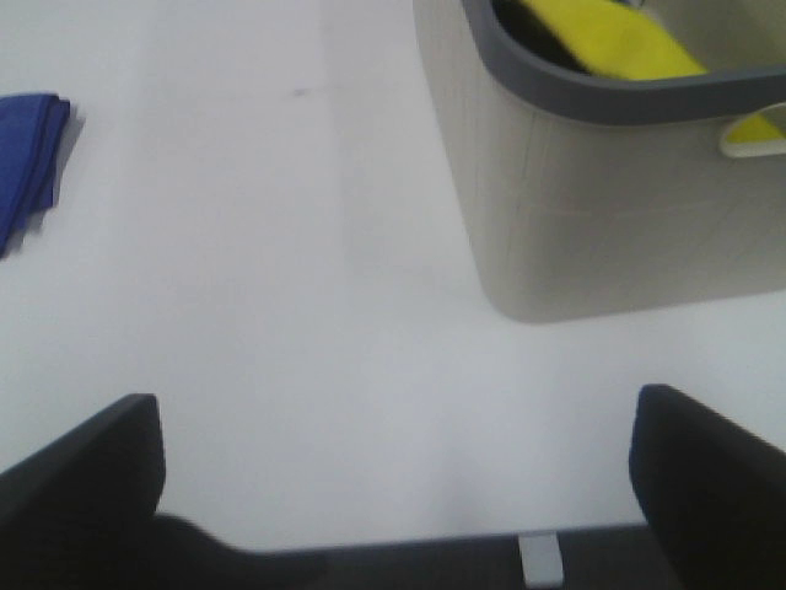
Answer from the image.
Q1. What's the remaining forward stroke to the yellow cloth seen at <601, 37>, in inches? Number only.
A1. 9.8

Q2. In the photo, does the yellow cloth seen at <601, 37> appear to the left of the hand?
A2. no

